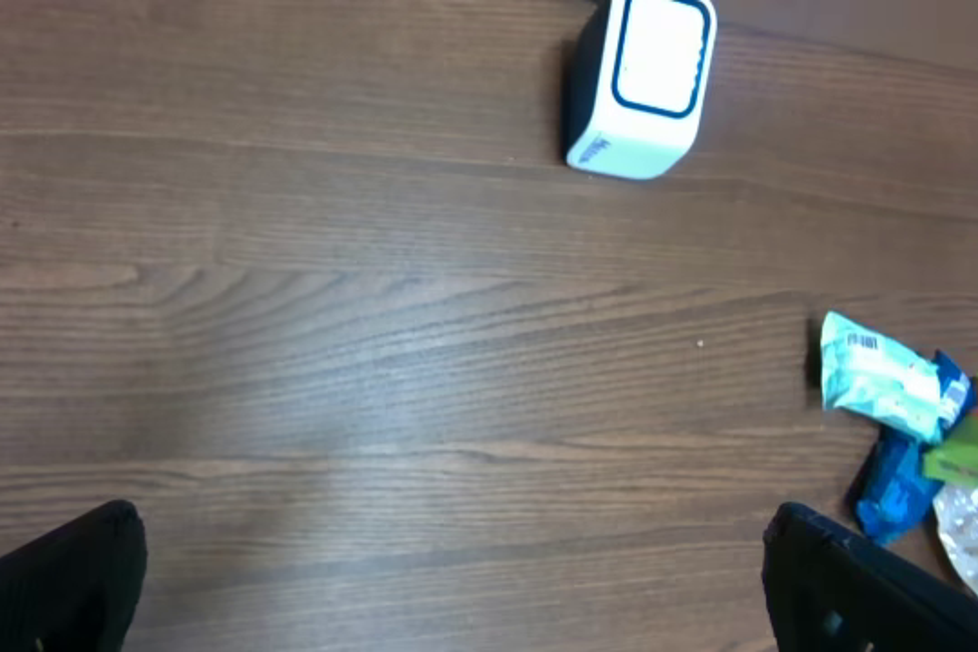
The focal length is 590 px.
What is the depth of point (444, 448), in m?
0.414
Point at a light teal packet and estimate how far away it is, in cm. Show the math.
Pixel: (881, 381)
Edge pixels: (869, 417), (896, 342)
Apparent size = √((896 − 869)² + (417 − 342)²) = 80 px
True size ≈ 6.9 cm
Depth = focal length × true size ÷ apparent size = 590 × 6.9 ÷ 80 = 50.9 cm
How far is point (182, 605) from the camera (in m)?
0.353
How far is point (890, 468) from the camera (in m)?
0.500
